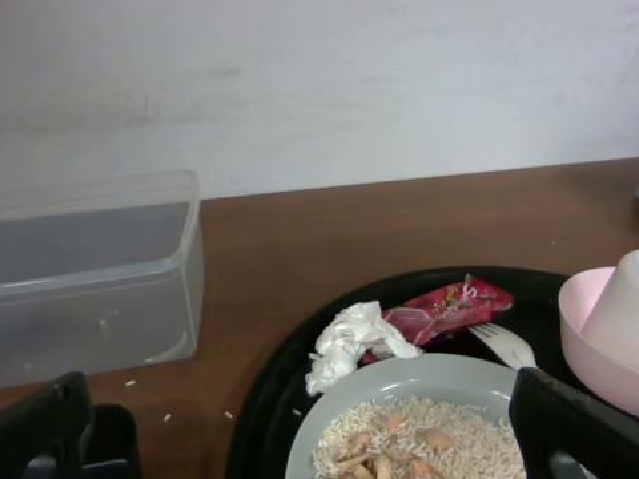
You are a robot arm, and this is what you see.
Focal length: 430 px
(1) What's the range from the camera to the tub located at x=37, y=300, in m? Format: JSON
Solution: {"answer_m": 0.271}
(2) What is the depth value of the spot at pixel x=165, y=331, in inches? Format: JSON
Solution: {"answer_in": 12.4}
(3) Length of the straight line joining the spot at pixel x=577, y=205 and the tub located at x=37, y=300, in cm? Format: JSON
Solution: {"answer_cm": 57.4}
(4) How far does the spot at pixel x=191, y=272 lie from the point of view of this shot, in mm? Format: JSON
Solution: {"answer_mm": 316}
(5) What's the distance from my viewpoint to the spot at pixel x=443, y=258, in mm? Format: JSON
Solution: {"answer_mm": 451}
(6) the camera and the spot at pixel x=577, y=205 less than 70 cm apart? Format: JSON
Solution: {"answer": true}
